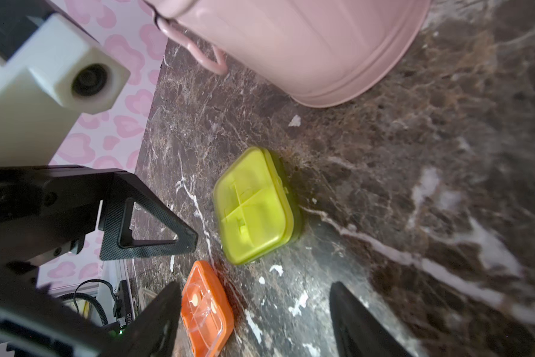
what's the side-to-side gap from the fingers to the pink pencil cup
[1] 0.9 inches to the right [2] 0.9 inches to the left
1
how much distance between gripper fingers and the small lime pillbox
[1] 1.4 inches [2] 2.3 inches
2
What is the depth gap between the gripper fingertips and the pink pencil cup, along the approach direction only?
[1] 1.4 inches [2] 0.8 inches
1
Work out whether, in its camera frame, the gripper shifts up or down to point straight at the pink pencil cup.
[1] up [2] down
1
